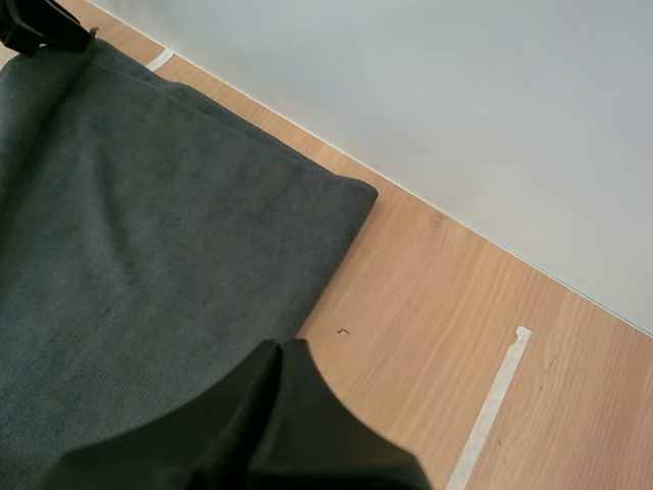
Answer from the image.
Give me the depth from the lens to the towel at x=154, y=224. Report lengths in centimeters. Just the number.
33.7
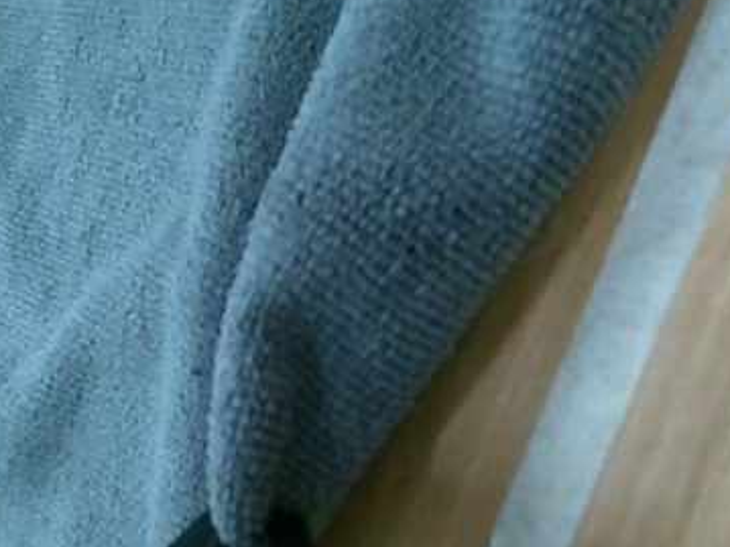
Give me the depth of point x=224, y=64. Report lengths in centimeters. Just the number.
14.6
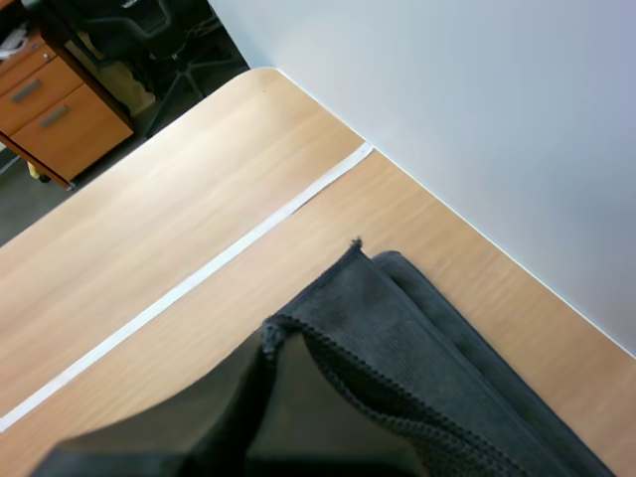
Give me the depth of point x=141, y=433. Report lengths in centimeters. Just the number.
5.6
